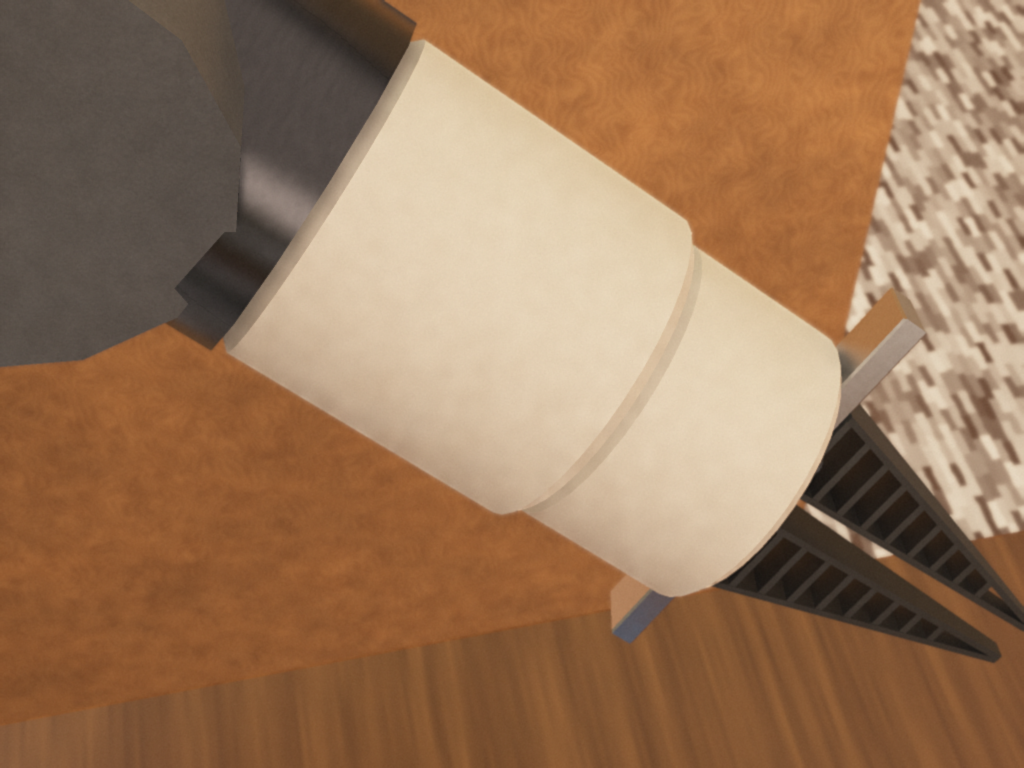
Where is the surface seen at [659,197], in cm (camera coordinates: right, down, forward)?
(8.0, -10.1, 76.8)

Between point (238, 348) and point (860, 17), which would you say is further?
point (860, 17)

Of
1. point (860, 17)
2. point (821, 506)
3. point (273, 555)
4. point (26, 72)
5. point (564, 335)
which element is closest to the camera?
point (26, 72)

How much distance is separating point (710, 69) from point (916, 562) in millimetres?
443

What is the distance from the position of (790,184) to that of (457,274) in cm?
56.1

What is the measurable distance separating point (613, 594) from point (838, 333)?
594 mm

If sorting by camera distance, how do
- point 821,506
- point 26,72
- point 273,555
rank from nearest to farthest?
point 26,72 → point 821,506 → point 273,555

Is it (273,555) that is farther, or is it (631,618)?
(273,555)

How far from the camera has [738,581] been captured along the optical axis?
0.311m

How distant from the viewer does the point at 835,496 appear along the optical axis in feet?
1.005

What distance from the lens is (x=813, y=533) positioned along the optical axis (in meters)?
0.312

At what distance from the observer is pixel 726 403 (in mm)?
269

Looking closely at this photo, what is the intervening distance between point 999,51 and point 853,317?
55.0cm

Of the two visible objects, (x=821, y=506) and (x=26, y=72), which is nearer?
(x=26, y=72)

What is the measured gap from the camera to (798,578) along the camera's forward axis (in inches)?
12.40

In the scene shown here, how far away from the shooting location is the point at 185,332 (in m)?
0.268

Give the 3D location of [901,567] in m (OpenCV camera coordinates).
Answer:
(0.126, 0.059, 0.459)

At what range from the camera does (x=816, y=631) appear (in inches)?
17.52

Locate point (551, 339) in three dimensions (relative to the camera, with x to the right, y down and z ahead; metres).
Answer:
(0.007, -0.008, 0.256)

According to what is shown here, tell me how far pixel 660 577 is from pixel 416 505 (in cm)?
65.9

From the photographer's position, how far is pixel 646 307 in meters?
0.262

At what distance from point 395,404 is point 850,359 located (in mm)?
95

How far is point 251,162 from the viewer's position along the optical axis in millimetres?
240
